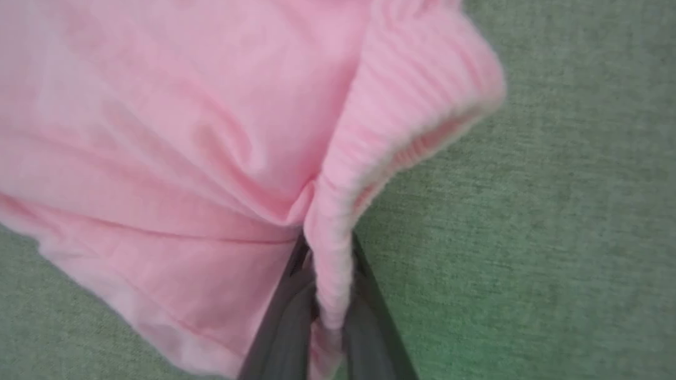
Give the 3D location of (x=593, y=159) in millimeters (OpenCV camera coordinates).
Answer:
(74, -9, 91)

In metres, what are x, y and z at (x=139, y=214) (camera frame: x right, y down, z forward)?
(-0.066, 0.008, 0.100)

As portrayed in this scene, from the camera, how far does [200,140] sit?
9.5cm

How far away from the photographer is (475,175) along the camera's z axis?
9.3 centimetres

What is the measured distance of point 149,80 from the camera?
0.099 metres

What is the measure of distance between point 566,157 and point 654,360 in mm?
67

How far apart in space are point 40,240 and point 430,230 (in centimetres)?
13.3

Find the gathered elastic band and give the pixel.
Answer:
[404,108]

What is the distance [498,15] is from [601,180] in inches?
2.27

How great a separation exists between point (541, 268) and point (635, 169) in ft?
0.131

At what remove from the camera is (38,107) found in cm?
10.3

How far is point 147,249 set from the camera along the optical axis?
99 mm

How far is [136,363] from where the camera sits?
104mm

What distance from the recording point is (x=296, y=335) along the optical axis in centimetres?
6.0

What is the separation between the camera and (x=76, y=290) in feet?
0.342
